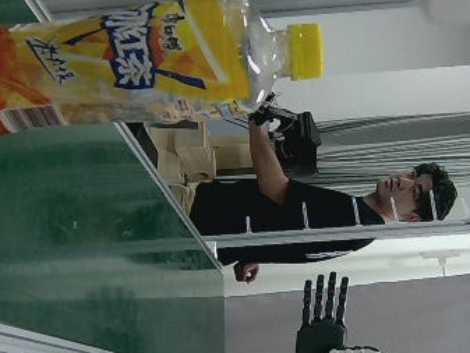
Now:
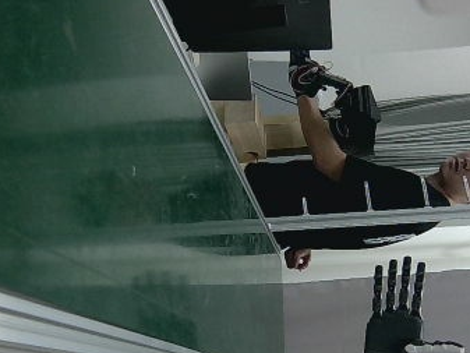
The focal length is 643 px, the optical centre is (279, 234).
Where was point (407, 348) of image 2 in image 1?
[332, 352]
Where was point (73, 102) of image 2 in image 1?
[30, 186]
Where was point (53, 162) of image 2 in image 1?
[17, 230]
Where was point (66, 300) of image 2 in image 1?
[25, 321]
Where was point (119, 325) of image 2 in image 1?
[63, 337]
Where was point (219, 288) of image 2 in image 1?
[153, 304]
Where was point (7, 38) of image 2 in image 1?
out of view
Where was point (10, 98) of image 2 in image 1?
out of view
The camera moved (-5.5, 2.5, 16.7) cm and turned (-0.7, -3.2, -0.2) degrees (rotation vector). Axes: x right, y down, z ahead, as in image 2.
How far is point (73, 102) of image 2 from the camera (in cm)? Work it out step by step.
Same point in image 1: (30, 186)
Lens distortion: small
With the camera's turn undone = (30, 186) rotated by (0.7, 3.2, 0.2) degrees = (70, 178)
Parallax in y = 178 − 102 = 76 px
Pixels from centre = 178 − 234 = -56 px
Depth = (focal length × move down − pixels from centre × move ahead) ÷ parallax = (643 × 2.5 − (-56) × 16.7) ÷ 76 = (1607.5 − (-935.2)) ÷ 76 = 2542.7 ÷ 76 = 33.5 cm
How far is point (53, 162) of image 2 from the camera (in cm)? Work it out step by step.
Same point in image 1: (17, 230)
Lens distortion: small
With the camera's turn undone = (17, 230) rotated by (0.7, 3.2, 0.2) degrees = (58, 221)
Parallax in y = 221 − 162 = 59 px
Pixels from centre = 221 − 234 = -13 px
Depth = (focal length × move down − pixels from centre × move ahead) ÷ parallax = (643 × 2.5 − (-13) × 16.7) ÷ 59 = (1607.5 − (-217.1)) ÷ 59 = 1824.6 ÷ 59 = 30.9 cm
